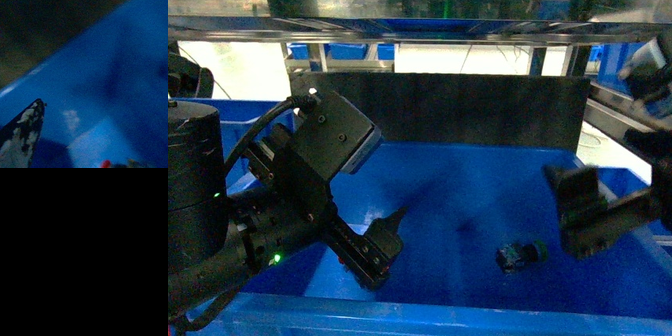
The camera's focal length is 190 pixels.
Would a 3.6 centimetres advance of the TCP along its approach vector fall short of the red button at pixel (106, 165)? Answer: Yes.
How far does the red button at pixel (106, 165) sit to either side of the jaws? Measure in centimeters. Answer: 0.5 to the left
